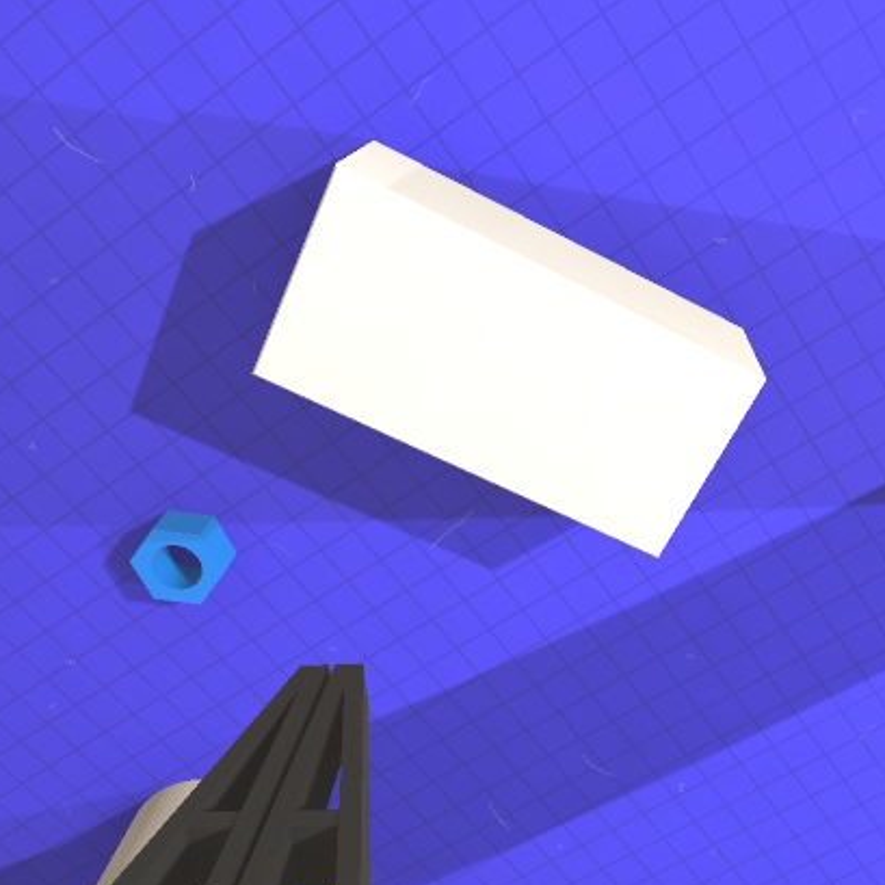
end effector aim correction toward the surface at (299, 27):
Left by 7.0 cm / up by 6.6 cm.
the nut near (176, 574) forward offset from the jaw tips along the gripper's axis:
27.4 cm.
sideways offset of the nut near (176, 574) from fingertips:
Left by 14.3 cm.
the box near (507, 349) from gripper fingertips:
22.4 cm.
